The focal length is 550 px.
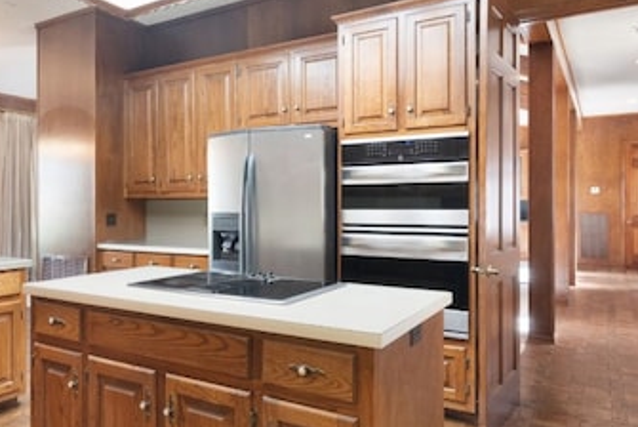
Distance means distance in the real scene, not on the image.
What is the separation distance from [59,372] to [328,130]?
2.04 metres

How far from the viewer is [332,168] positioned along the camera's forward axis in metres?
3.36

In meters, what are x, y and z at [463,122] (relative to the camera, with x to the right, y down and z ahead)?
(0.72, -0.47, 3.00)

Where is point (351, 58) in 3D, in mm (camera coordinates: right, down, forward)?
(171, -926, 3313)

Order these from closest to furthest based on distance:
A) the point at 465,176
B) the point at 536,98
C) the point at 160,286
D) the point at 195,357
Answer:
the point at 195,357
the point at 160,286
the point at 465,176
the point at 536,98

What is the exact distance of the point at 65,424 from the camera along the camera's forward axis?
6.50ft

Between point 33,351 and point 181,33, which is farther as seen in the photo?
point 181,33

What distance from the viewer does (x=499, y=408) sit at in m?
3.23

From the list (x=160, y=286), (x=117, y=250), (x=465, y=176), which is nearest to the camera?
(x=160, y=286)

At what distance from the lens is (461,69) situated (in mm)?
3012

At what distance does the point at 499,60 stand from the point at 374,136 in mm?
782

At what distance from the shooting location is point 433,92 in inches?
121

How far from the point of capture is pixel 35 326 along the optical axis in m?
2.05

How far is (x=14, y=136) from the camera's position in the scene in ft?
22.5

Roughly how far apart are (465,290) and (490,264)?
0.64ft

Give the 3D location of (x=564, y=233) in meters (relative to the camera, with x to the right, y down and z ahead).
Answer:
(3.09, 0.24, 7.74)

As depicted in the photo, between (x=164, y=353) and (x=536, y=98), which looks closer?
(x=164, y=353)

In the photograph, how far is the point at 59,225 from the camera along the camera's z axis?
4.47 m

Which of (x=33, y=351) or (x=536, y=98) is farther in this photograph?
(x=536, y=98)

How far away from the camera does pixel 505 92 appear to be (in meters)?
3.36

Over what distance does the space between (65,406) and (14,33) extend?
3914 millimetres

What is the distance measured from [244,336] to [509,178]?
7.59 feet

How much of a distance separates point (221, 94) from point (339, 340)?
2997 millimetres
